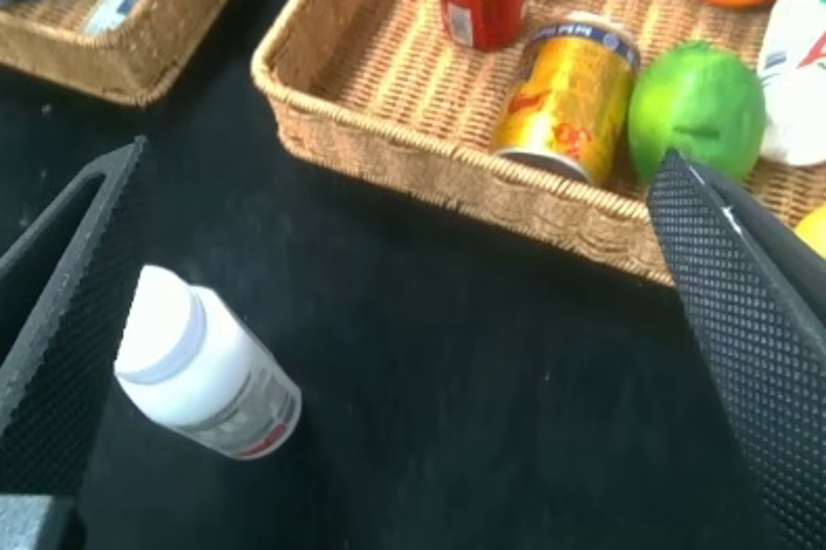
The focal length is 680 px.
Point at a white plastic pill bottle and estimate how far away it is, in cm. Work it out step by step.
Location: (205, 373)
Edges: (177, 434), (234, 315)
Size in pixels = √((234 − 177)² + (434 − 315)²) = 132 px
Real size ≈ 5.3 cm
Distance from the camera = focal length × real size / size in pixels = 680 × 5.3 / 132 = 27.3 cm
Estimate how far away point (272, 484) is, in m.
0.347
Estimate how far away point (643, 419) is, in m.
0.332
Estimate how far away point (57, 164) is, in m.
0.468
